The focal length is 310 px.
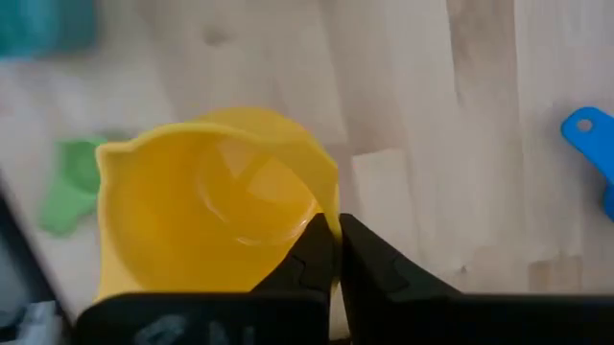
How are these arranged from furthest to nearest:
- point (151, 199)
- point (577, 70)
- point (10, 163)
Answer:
point (10, 163), point (577, 70), point (151, 199)

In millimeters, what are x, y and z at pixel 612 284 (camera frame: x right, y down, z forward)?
(295, 109, 296)

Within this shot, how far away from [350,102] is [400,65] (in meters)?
0.049

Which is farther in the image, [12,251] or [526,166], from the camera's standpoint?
[12,251]

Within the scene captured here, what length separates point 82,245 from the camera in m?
0.309

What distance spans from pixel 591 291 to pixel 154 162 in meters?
0.401

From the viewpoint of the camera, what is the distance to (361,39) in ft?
0.806

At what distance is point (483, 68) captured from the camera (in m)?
0.248

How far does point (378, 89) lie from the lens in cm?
25.5

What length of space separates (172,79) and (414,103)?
205mm

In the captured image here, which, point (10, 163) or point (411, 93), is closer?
point (411, 93)

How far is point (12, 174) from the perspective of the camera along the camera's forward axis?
0.955ft

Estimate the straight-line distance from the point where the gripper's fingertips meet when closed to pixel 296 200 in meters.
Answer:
0.034

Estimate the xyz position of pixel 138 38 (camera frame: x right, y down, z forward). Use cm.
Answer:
(-13.8, -10.9, 25.2)

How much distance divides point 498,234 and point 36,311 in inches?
18.87

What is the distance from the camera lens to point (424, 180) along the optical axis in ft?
0.903

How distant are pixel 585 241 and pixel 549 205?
53 millimetres

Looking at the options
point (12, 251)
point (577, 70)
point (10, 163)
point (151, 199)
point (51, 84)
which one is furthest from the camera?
point (12, 251)

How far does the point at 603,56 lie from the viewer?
241 mm

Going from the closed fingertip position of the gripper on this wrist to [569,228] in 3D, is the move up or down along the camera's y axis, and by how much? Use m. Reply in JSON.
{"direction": "down", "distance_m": 0.035}

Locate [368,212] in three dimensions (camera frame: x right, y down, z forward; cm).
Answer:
(5.8, 3.8, 28.6)

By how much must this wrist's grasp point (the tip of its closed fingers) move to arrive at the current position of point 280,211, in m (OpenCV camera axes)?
(-0.022, 0.000, 0.031)

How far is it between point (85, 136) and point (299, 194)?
0.799 ft

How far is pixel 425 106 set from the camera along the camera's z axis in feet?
0.845

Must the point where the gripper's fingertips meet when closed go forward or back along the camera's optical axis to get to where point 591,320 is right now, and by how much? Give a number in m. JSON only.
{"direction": "back", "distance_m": 0.075}

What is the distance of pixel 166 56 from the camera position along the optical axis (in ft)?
0.837

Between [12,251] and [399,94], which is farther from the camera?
[12,251]
